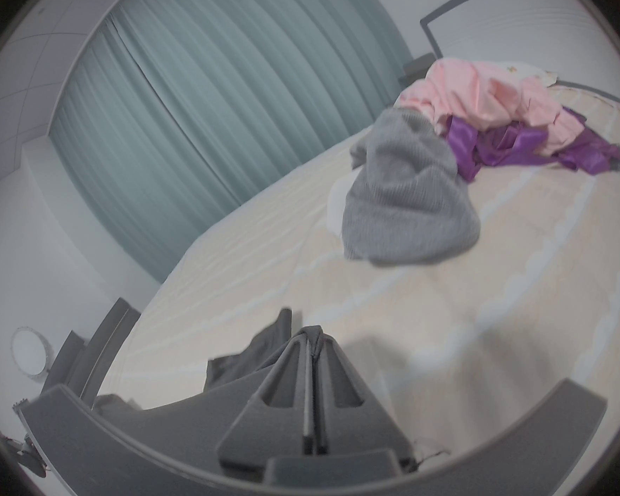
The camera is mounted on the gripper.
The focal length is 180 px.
Query: Need depth of the spot at pixel [409, 189] from the camera. In centimetres, please. Round it.
Result: 14 cm
Query: Could you work out the distance between the spot at pixel [409, 189] and the spot at pixel [470, 275]? In centimetres, please. Round it.
Result: 9 cm
Query: Say the depth of the spot at pixel [387, 114]. In centimetres, please. Round it.
Result: 15 cm
Query: Tell me the distance from the viewpoint to the spot at pixel [395, 307]. In centimetres, please. Round it.
Result: 13 cm
Query: Is it the spot at pixel [418, 124] or the spot at pixel [470, 275] that's closer to the camera?
Result: the spot at pixel [470, 275]
Query: Please tell me whether the spot at pixel [225, 98] or the spot at pixel [437, 336] is farther from the camera.
Result: the spot at pixel [225, 98]
Query: Roughly how far is the spot at pixel [437, 336] from the spot at pixel [395, 307] in the actual scene? In centimetres, please. Round it.
Result: 4 cm
